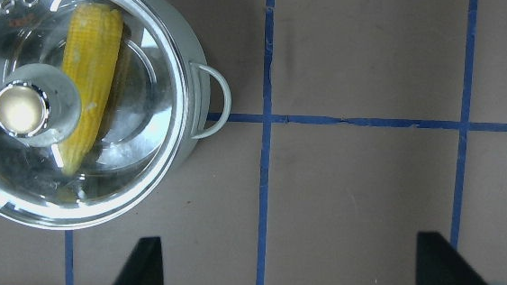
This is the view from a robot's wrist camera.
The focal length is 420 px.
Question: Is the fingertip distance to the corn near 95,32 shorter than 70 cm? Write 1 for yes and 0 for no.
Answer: 1

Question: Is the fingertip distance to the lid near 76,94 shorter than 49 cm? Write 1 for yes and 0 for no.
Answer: 1

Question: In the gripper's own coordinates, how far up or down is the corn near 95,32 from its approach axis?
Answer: up by 9.3 cm

